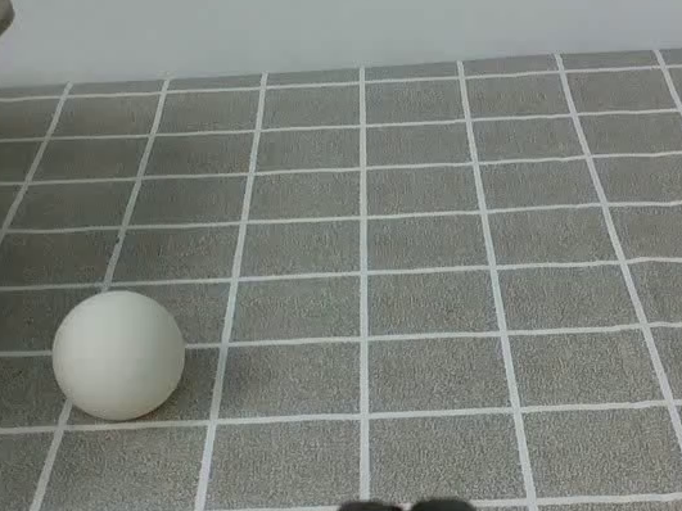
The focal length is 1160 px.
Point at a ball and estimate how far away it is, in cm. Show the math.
Pixel: (116, 347)
Edges: (53, 355), (184, 355)
Size in pixels = 184 − 53 = 131 px
True size ≈ 4.0 cm
Distance from the camera = focal length × true size / size in pixels = 1160 × 4.0 / 131 = 35.4 cm
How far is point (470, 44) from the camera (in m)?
0.587
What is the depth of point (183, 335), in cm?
41.0
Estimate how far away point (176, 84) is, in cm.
57.9
